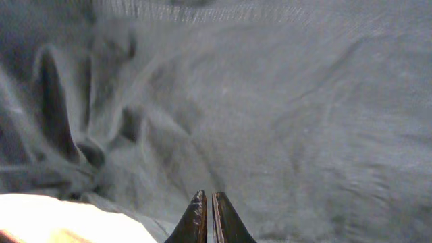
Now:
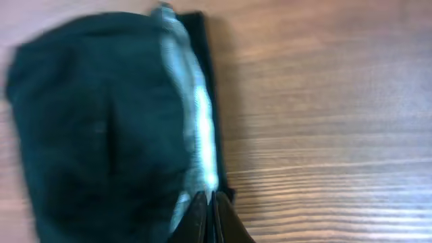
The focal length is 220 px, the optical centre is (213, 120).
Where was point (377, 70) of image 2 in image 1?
out of view
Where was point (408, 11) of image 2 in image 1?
out of view
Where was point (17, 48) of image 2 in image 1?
out of view
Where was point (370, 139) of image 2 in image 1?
out of view
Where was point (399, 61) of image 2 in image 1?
out of view
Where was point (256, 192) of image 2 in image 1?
out of view
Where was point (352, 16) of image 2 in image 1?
out of view
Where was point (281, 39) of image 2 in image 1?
out of view
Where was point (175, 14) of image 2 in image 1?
out of view
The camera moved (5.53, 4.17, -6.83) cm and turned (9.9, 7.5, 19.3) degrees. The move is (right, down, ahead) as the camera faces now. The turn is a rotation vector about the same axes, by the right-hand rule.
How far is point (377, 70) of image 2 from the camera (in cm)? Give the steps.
In image 1: out of view, so can't triangulate
Depth ≈ 20.8 cm
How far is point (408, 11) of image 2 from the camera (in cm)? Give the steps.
In image 1: out of view, so can't triangulate
Depth ≈ 20.0 cm
